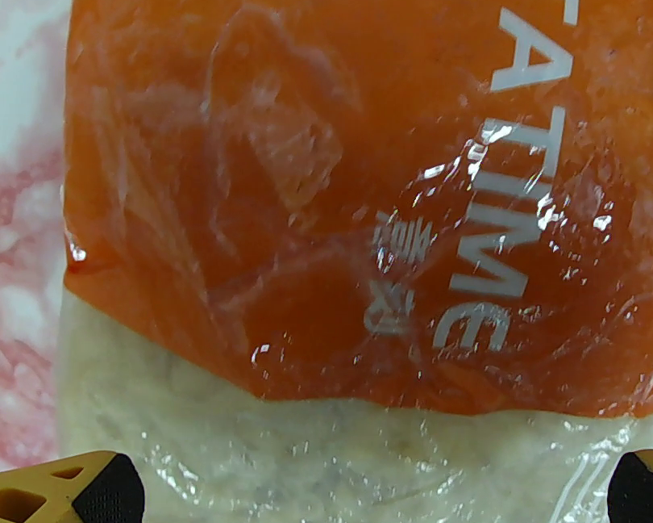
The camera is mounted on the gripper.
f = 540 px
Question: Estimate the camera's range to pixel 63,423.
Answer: 19.1 cm

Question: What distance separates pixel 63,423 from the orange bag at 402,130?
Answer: 17.8 cm

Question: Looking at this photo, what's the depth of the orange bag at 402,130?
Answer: 9.3 cm

